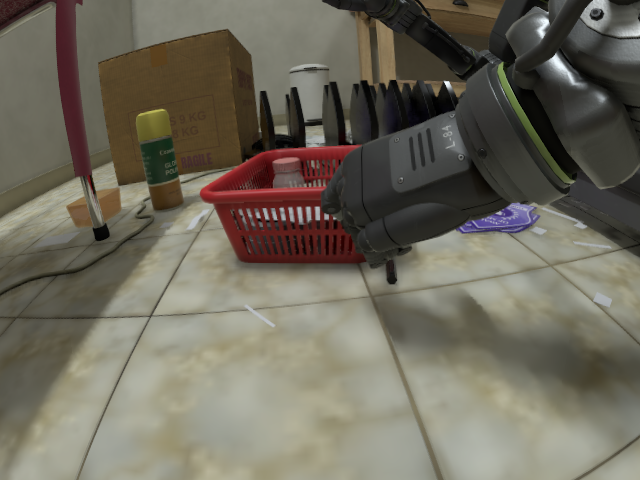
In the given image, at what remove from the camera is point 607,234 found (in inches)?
13.02

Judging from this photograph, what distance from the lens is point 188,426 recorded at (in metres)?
0.16

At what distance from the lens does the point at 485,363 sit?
0.19 metres

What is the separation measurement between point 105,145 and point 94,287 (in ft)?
5.53

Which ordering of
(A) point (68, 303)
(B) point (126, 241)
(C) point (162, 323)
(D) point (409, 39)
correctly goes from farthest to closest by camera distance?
(D) point (409, 39) > (B) point (126, 241) > (A) point (68, 303) > (C) point (162, 323)

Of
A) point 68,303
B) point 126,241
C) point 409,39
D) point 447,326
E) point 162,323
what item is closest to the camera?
point 447,326

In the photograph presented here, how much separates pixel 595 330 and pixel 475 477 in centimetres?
16.7

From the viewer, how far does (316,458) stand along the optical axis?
14.3 cm

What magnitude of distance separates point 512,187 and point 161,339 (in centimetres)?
25.9

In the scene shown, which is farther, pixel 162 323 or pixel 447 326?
pixel 162 323

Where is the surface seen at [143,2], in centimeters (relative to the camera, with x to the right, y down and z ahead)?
(-126.9, -170.7, 166.8)

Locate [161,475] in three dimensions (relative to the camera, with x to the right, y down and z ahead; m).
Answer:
(-0.085, 0.126, 0.129)

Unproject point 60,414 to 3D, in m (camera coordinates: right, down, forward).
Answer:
(-0.182, 0.122, 0.154)

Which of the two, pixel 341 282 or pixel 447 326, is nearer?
pixel 447 326

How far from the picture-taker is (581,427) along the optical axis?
124mm

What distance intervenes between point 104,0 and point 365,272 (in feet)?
7.44

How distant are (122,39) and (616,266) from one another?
2552mm

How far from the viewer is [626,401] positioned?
0.410 ft

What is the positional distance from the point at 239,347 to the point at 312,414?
8.2 centimetres

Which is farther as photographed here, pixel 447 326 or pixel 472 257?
pixel 472 257

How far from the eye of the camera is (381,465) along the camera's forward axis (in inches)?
5.32

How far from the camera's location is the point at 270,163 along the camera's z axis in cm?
50.1

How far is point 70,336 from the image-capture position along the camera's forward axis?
234 mm
